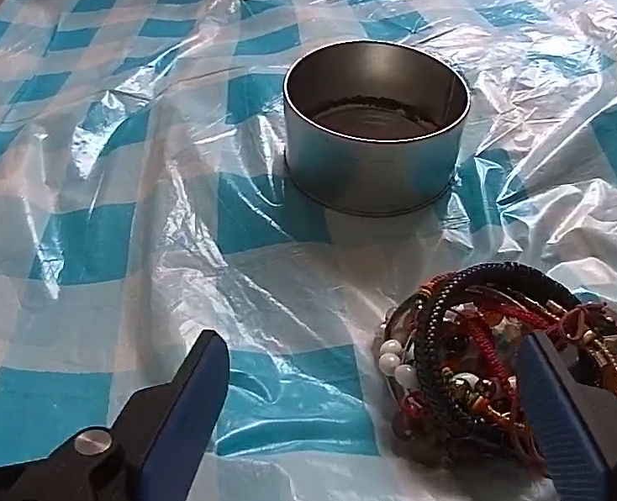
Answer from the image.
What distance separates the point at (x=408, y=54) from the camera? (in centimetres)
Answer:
28.7 centimetres.
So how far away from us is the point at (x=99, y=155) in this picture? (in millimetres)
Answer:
319 millimetres.
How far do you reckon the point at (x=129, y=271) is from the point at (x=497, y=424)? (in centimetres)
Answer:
18.4 centimetres.
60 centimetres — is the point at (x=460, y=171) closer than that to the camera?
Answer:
Yep.
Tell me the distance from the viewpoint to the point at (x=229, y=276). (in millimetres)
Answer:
235 millimetres.
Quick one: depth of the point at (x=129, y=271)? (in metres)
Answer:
0.250 metres.
